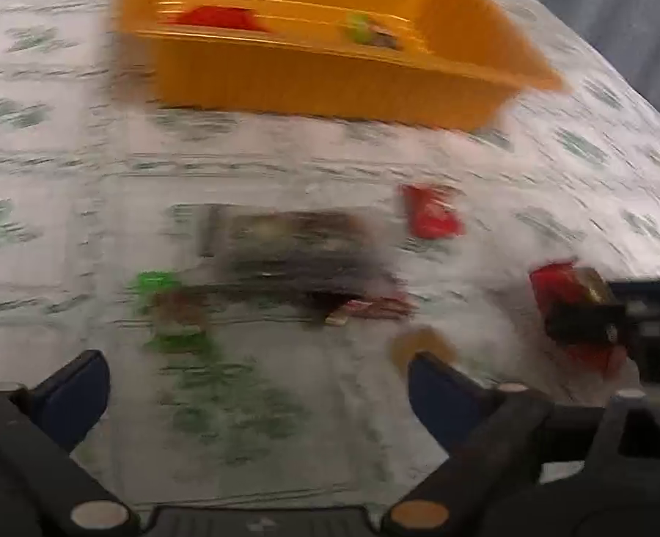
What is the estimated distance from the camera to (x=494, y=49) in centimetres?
36.6

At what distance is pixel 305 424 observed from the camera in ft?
0.637

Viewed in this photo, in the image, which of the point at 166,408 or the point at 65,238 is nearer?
the point at 166,408

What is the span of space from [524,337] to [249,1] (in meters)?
0.329

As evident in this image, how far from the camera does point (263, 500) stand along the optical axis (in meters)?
0.171

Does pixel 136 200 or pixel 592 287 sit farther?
pixel 136 200

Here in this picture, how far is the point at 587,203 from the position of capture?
1.138 ft

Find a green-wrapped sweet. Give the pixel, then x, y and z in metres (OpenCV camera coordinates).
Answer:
(158,287), at (-0.065, 0.008, 0.200)

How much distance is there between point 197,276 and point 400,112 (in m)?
0.188

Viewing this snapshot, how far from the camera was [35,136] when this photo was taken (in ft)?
0.815

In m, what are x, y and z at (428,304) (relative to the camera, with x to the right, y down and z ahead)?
(0.045, 0.017, 0.249)

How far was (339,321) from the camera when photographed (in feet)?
0.733

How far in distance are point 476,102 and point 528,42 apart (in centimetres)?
7.4

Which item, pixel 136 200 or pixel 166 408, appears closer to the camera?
pixel 166 408

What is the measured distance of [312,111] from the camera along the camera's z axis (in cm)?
31.7

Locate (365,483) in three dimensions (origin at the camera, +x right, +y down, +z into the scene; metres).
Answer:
(0.014, 0.077, 0.185)

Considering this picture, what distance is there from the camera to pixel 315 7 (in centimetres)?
42.1

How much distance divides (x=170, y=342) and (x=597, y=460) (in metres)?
0.162
